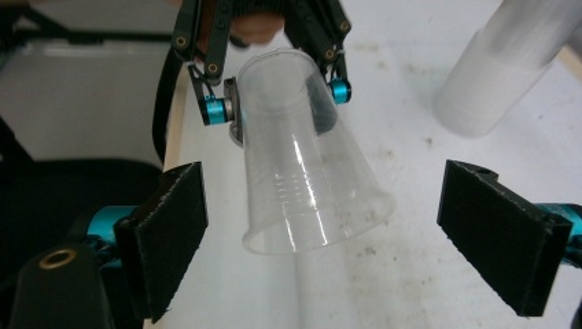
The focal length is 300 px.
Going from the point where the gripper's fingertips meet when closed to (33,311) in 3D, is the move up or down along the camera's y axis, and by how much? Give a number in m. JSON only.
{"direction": "down", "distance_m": 0.017}

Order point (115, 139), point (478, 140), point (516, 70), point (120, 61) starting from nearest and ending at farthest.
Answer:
point (516, 70) → point (478, 140) → point (115, 139) → point (120, 61)

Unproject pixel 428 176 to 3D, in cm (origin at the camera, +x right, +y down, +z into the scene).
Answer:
(13.6, 1.2, 29.3)

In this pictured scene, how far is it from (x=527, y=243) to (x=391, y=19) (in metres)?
0.462

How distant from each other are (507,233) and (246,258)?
0.648ft

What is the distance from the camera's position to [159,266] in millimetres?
70

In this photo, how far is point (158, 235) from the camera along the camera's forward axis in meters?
0.070

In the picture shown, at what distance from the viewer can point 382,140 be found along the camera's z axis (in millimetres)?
315

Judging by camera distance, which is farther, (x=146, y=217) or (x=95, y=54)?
(x=95, y=54)

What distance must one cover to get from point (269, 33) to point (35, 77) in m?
1.422

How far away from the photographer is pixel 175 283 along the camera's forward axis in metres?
0.077

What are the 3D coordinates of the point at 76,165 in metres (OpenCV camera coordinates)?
(-0.324, 0.002, 0.448)

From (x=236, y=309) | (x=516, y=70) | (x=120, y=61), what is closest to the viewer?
(x=236, y=309)

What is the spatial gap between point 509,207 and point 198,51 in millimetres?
172

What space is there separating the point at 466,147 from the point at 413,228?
0.401ft

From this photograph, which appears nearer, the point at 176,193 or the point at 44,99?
the point at 176,193

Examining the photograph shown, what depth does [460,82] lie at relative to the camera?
0.974ft

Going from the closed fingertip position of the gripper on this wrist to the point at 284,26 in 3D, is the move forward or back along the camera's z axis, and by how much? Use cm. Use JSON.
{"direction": "forward", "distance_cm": 8.8}

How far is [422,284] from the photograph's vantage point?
23.5 cm

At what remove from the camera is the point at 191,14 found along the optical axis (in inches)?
6.54

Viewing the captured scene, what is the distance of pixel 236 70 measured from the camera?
0.361 metres

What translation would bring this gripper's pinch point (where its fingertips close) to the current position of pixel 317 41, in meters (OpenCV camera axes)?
(0.008, -0.082, 0.070)

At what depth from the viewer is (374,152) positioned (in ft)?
1.001

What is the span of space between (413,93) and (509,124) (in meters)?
0.112

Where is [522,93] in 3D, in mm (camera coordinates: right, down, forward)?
(219, -66, 280)

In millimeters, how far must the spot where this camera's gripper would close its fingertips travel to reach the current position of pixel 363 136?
218
